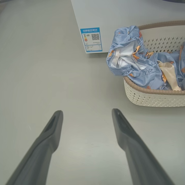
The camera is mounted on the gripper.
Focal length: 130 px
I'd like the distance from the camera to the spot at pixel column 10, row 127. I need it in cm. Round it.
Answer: 46 centimetres.
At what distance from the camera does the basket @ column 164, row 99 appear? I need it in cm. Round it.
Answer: 32 centimetres.
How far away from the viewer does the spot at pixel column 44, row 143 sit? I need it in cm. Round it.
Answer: 7 centimetres, roughly.
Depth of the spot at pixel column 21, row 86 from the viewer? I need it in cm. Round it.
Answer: The camera is 55 centimetres from the spot at pixel column 21, row 86.
